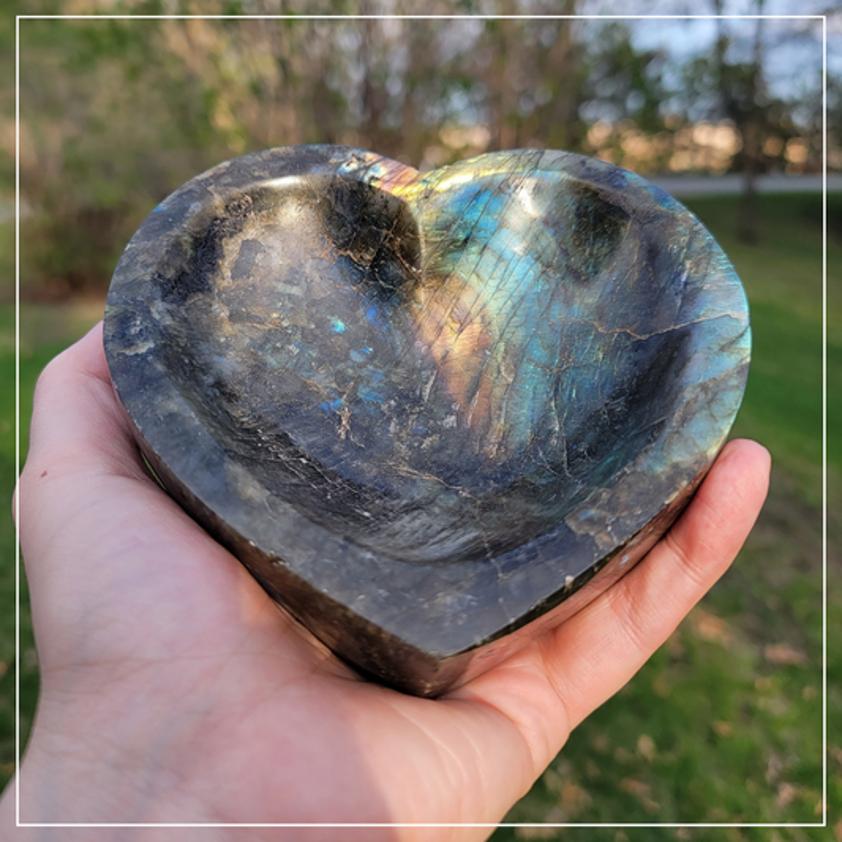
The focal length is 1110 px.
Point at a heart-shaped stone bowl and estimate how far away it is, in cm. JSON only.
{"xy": [428, 389], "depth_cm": 20.4}
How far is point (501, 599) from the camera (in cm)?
16.4
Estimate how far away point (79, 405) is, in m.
0.201
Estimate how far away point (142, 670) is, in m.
0.175
